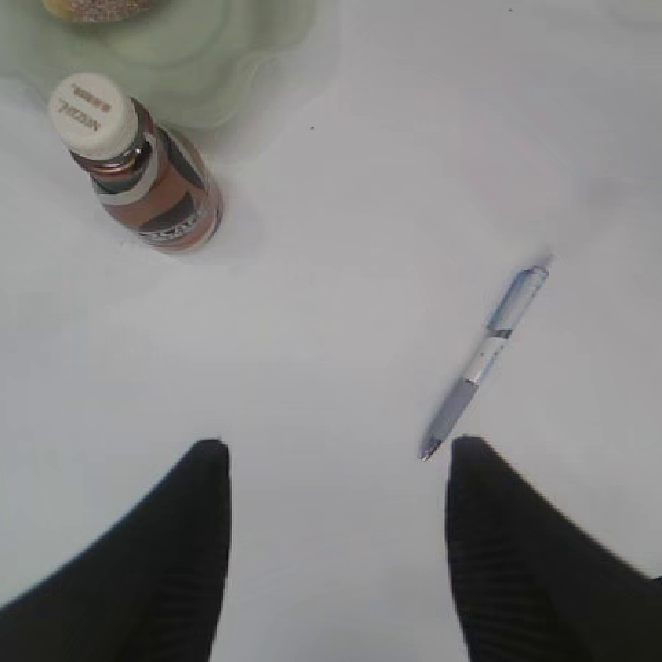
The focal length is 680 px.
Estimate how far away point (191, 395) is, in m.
0.421
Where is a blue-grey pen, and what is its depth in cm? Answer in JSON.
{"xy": [528, 282], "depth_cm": 41.8}
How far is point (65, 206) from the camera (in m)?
0.434
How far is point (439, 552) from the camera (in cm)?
41.0
